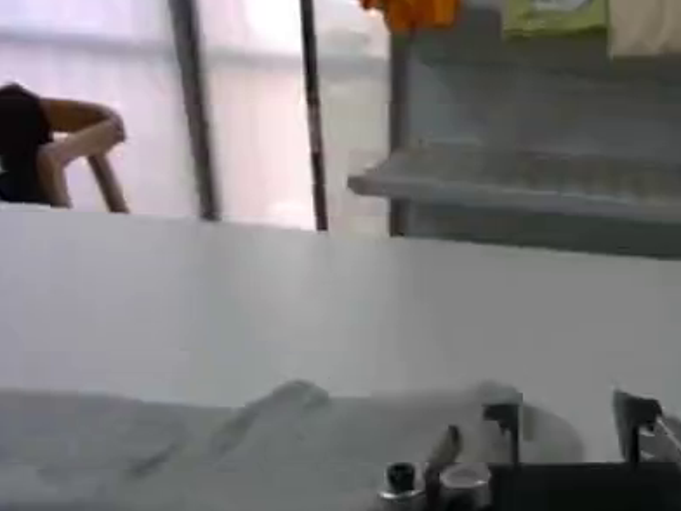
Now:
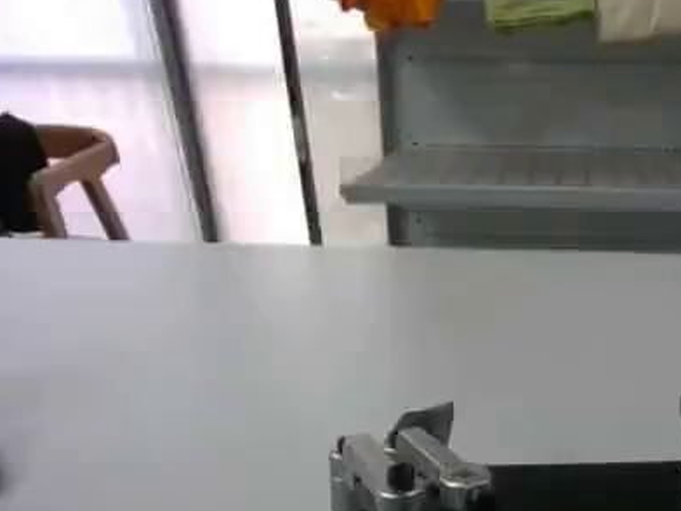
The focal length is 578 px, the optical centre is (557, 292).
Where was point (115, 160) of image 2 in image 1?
[121, 137]
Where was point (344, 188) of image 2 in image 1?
[352, 179]
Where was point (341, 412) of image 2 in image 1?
[366, 381]
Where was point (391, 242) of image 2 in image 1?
[393, 232]
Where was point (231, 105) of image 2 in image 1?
[241, 91]
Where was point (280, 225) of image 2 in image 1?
[280, 213]
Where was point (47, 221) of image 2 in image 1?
[52, 193]
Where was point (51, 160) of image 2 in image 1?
[57, 134]
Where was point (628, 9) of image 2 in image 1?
[638, 27]
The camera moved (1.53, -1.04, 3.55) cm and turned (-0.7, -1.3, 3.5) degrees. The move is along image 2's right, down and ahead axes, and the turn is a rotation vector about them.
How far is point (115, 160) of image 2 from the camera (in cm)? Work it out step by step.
Match in image 1: (121, 137)
Lens distortion: too large to triangulate
Depth by eye ≈ 149.0 cm
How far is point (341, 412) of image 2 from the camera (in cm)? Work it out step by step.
Match in image 1: (366, 381)
Lens distortion: small
Without the rotation = (366, 381) rotated by (0.7, 1.3, -3.5) degrees = (386, 384)
Parallax in x = 386 - 341 = 45 px
Pixels from centre = 386 - 557 = -171 px
Depth = (focal length × move right - pixels from centre × move ahead) / parallax = (578 × 1.53 - (-171) × 3.55) / 45 = (884.34 - (-607.05)) / 45 = 1491.39 / 45 = 33.1 cm
